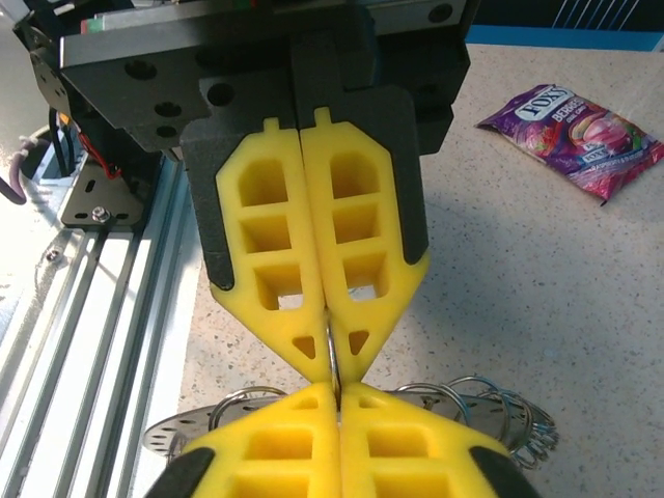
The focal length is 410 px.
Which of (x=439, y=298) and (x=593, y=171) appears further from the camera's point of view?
(x=593, y=171)

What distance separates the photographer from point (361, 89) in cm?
9.2

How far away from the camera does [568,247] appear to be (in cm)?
37.9

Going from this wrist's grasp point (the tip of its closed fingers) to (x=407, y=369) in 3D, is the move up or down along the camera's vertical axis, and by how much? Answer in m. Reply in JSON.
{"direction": "down", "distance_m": 0.053}

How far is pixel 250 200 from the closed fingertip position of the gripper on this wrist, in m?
0.051

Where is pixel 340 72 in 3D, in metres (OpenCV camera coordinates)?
(0.002, -0.041, 0.091)

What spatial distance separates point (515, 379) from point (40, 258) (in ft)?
1.288

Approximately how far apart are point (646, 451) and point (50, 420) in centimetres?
41.0

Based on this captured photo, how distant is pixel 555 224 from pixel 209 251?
0.390 m

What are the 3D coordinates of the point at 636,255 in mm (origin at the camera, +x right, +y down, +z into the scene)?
(286, 2, 379)

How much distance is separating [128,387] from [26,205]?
20.6 centimetres

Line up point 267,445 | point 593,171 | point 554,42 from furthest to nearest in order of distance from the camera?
point 554,42
point 593,171
point 267,445

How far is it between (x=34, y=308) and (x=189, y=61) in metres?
0.306

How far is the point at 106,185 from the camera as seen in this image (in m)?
0.371

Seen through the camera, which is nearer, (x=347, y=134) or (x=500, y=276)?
(x=347, y=134)

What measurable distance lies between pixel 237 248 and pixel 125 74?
4.9 centimetres

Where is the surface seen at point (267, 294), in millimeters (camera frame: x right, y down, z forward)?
(-16, 10, 98)

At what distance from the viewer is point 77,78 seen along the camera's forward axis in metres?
0.093

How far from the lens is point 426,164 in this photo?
1.409 feet

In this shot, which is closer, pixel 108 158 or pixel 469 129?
pixel 108 158

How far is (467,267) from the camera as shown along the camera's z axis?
36.0 centimetres

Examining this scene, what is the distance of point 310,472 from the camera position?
58 millimetres

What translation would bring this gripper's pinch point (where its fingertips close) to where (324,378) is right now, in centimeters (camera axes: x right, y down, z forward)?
(-0.4, -0.6, 0.1)

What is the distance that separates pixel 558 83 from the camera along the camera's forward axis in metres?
0.533

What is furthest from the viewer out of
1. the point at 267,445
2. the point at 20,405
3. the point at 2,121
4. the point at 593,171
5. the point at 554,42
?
the point at 554,42

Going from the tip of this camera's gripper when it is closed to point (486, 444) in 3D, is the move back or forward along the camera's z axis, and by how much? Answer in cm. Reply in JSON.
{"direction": "back", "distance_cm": 2.9}

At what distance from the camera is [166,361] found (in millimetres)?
299
